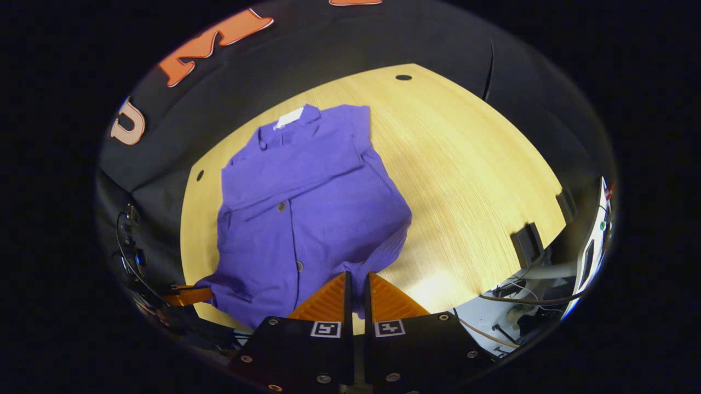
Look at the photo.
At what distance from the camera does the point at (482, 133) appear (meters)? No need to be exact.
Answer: 0.27
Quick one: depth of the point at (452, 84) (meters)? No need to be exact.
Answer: 0.35
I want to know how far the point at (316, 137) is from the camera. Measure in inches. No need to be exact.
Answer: 14
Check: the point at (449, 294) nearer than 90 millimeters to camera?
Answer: no
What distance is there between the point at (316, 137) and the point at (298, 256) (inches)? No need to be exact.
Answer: 11
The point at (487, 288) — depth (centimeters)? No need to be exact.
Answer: 17
